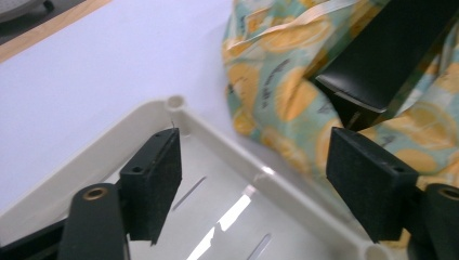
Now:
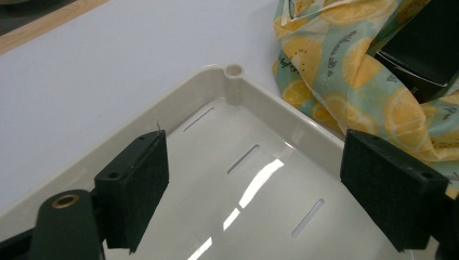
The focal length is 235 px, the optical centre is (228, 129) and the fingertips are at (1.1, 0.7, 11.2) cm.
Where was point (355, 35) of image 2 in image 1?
[288, 63]
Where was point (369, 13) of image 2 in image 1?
[304, 39]
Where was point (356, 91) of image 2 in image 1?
[290, 124]
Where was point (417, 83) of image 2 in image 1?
[358, 108]
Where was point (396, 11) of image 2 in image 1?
[333, 35]
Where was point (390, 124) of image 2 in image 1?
[320, 160]
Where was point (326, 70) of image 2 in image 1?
[260, 102]
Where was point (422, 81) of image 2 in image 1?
[361, 107]
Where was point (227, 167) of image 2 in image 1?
[173, 203]
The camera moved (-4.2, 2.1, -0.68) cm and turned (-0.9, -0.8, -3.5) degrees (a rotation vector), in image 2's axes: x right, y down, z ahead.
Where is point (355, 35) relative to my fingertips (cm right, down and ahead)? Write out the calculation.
Match in image 1: (288, 63)
Lens distortion: small
Without the rotation = (288, 63) rotated by (0.9, 0.8, 3.5) degrees = (296, 63)
Disparity in x = 296 - 355 = -59 px
Pixels from centre = 296 - 228 = 68 px
Depth = (focal length * move right - pixels from centre * move ahead) / disparity = (235 * (-4.2) - 68 * (-0.68)) / (-59) = (-987 - (-46.24)) / (-59) = -940.76 / (-59) = 15.9 cm
Right of the camera = (x - centre x) * depth / focal length = (355 - 228) * 15.9 / 235 = 8.6 cm
Down from the camera = (y - centre y) * depth / focal length = (35 - 129) * 15.9 / 235 = -6.4 cm
From the fingertips = (right, down, depth) - fingertips = (8.6, -6.4, 15.9) - (1.1, 0.7, 11.2) = (7.5, -7.1, 4.7) cm
Between the fingers? no
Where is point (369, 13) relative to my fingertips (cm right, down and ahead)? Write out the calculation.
Match in image 1: (304, 39)
Lens distortion: small
Without the rotation = (304, 39) rotated by (0.9, 0.8, 3.5) degrees = (314, 39)
Disparity in x = 314 - 369 = -55 px
Pixels from centre = 314 - 228 = 86 px
Depth = (focal length * move right - pixels from centre * move ahead) / disparity = (235 * (-4.2) - 86 * (-0.68)) / (-55) = (-987 - (-58.48)) / (-55) = -928.52 / (-55) = 16.9 cm
Right of the camera ~ 10.3 cm
Down from the camera ~ -8.4 cm
From the fingertips = (right, down, depth) - fingertips = (10.3, -8.4, 16.9) - (1.1, 0.7, 11.2) = (9.2, -9.1, 5.7) cm
Between the fingers? no
